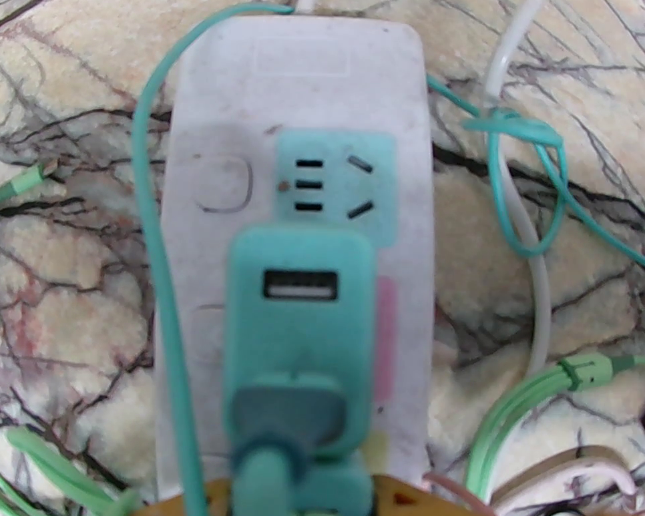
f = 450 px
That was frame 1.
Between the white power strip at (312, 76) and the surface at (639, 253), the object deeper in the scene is the surface at (639, 253).
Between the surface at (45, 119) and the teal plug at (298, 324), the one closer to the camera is the teal plug at (298, 324).
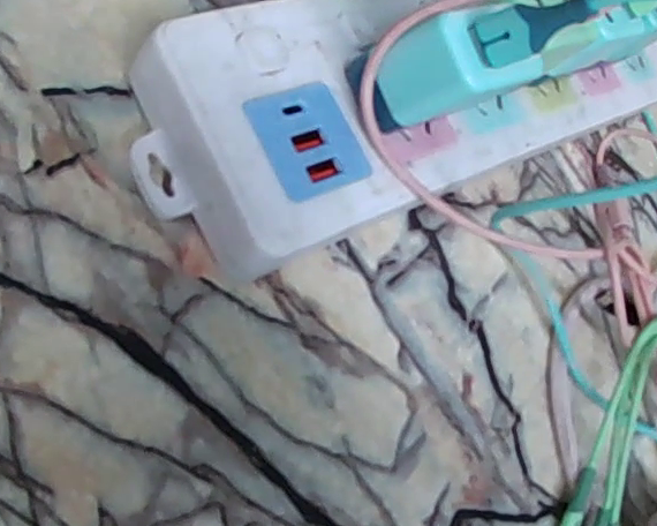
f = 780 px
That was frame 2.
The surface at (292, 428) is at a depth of 9.0 inches.
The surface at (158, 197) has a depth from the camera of 8.7 inches.
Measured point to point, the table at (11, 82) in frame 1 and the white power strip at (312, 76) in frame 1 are 5.8 inches apart.
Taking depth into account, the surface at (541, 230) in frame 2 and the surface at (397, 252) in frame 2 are 3.2 inches apart.
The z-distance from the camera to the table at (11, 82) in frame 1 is 6.1 inches.
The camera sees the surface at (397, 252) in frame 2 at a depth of 10.6 inches.
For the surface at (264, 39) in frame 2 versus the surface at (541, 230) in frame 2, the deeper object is the surface at (541, 230) in frame 2.
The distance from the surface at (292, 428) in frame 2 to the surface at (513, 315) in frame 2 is 4.3 inches.
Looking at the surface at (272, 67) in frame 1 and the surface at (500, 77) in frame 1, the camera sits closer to the surface at (272, 67) in frame 1.
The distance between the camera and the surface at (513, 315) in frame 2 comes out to 11.6 inches.
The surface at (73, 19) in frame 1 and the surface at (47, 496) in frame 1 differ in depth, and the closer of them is the surface at (47, 496) in frame 1.
